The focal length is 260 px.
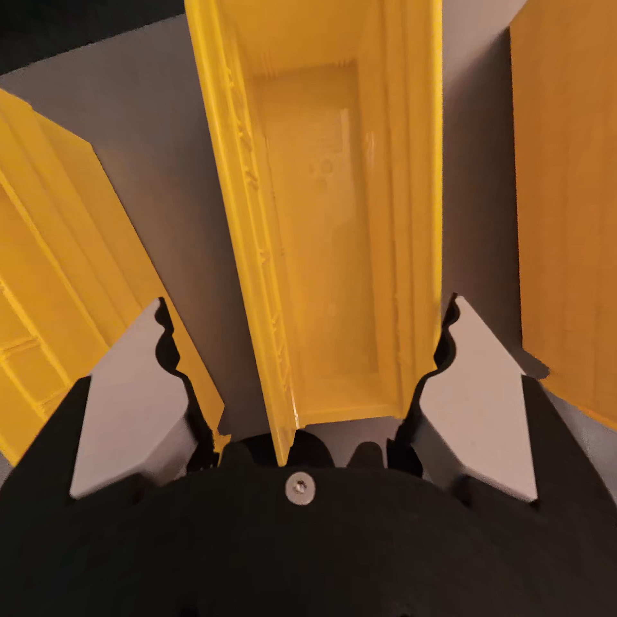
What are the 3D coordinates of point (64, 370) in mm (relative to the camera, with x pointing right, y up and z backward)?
(-201, -51, -213)

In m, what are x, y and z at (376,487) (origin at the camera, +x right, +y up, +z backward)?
(0.013, -0.035, -0.050)

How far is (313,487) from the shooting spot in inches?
2.01

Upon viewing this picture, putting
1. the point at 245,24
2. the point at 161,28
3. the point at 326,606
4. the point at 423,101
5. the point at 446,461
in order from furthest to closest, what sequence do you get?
1. the point at 161,28
2. the point at 245,24
3. the point at 423,101
4. the point at 446,461
5. the point at 326,606

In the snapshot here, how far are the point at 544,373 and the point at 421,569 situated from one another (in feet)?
1.030

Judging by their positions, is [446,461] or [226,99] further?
[226,99]

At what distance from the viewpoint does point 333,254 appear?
0.769 feet

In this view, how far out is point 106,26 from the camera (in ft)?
0.633

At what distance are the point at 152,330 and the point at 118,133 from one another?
8.35 inches

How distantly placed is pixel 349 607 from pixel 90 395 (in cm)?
7.9

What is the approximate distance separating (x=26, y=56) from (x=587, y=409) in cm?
49.7

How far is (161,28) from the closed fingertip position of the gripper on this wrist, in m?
0.227

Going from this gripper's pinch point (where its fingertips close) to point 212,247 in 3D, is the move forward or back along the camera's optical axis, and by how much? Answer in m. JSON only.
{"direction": "forward", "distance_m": 0.081}

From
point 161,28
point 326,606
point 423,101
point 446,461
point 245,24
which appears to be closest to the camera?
point 326,606

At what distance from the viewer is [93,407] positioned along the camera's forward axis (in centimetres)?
7.0

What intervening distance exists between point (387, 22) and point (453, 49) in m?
0.091

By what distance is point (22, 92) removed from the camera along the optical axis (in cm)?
20.5

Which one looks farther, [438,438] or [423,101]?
[423,101]

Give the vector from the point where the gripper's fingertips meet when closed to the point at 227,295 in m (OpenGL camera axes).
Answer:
(-0.077, -0.002, -0.093)

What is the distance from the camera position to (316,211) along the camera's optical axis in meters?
0.225

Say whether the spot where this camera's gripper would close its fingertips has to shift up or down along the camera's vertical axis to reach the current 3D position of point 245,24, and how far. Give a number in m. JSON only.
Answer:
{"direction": "up", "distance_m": 0.154}

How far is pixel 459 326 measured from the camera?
99 mm

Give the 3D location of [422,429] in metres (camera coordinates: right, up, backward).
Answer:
(0.029, -0.031, -0.067)

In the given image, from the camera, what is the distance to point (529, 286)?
0.225 metres

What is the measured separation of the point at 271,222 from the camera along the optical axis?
0.199m

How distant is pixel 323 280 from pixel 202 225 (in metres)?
0.119

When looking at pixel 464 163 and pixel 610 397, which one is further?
pixel 464 163
